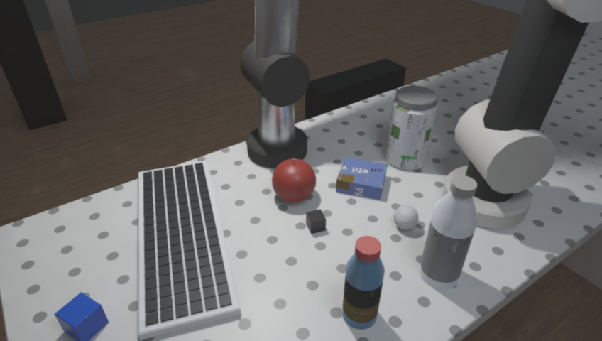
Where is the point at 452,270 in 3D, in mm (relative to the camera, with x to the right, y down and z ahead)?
(206, 136, 586)

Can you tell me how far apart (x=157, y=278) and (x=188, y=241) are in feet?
0.248

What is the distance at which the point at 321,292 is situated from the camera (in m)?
0.608

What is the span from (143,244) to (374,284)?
0.365 meters

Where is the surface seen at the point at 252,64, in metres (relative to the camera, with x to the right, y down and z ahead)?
(-0.086, -0.187, 0.760)

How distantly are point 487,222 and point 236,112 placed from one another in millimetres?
2405

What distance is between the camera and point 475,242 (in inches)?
26.94

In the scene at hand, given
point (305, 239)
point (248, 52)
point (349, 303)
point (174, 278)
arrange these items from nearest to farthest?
point (349, 303), point (174, 278), point (305, 239), point (248, 52)

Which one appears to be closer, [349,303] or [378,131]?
[349,303]

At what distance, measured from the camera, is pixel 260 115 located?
2.684ft

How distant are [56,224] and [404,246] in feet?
1.881

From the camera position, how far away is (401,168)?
0.836 meters

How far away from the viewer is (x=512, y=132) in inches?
24.73

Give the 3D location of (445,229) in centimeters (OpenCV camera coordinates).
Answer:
(18.4, 7.6, 55.0)

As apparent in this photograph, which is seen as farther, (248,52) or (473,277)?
(248,52)

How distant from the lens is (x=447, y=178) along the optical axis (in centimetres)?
76.4

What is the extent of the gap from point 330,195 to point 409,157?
171mm

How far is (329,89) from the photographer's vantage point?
7.703 feet

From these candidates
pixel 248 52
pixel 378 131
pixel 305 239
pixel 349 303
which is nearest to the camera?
pixel 349 303

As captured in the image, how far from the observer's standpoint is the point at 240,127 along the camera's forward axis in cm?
277.6

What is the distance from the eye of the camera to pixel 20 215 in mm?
2107

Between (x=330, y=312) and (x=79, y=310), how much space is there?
320 mm

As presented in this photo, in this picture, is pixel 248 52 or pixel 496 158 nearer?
pixel 496 158
